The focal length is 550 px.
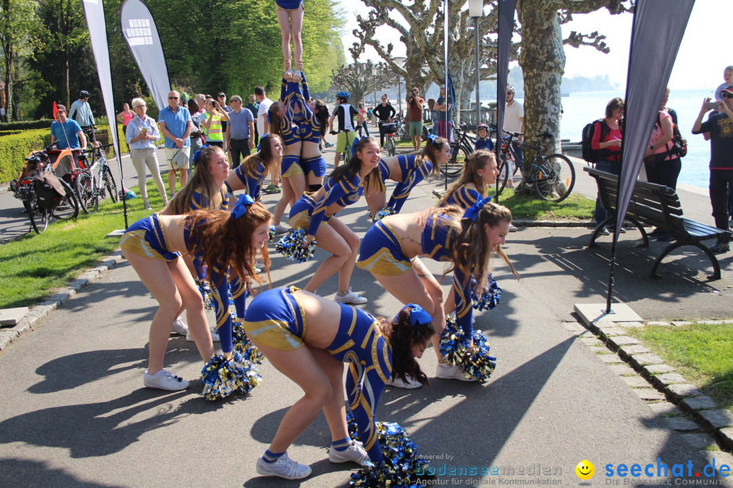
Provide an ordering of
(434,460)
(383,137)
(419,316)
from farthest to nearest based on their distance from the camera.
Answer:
(383,137)
(434,460)
(419,316)

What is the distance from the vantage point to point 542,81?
431 inches

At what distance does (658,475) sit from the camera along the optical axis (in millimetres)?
3182

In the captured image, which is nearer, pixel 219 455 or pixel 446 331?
pixel 219 455

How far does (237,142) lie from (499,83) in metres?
6.61

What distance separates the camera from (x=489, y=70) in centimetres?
3831

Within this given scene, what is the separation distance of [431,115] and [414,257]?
63.6ft

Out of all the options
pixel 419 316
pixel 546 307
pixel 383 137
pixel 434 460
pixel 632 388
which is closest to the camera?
pixel 419 316

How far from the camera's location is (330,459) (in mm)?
3355

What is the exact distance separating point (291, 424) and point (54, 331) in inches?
144

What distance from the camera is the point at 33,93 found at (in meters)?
40.7

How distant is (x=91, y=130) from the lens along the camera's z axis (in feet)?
52.3

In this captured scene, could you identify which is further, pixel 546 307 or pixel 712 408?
pixel 546 307

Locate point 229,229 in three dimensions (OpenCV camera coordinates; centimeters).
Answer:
(-87, -9, 353)

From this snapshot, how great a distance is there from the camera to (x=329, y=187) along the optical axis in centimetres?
531

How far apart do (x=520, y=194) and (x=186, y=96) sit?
12.6 m

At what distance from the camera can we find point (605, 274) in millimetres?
6754

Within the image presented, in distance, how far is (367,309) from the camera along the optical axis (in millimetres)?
5797

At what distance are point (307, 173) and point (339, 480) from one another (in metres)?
5.84

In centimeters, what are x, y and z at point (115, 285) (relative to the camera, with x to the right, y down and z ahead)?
(-314, 52, 693)

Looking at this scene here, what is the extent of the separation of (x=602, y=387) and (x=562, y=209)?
20.3 ft

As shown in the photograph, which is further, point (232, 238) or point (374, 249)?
point (374, 249)

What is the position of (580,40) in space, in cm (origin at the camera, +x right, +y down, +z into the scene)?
(1080, -1028, 2792)
